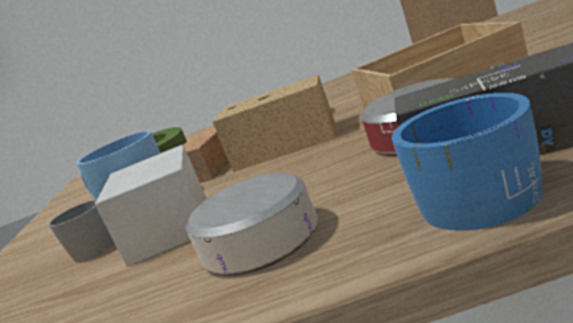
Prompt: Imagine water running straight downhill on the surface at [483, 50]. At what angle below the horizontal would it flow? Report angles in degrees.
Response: 90

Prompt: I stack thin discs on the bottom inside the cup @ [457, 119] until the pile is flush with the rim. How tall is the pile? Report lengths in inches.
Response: 1.8

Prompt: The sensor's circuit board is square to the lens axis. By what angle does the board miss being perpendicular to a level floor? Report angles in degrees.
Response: 16

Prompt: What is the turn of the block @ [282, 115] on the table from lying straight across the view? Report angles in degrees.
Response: 5

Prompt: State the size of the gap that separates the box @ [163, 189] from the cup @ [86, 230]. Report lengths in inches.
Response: 0.7

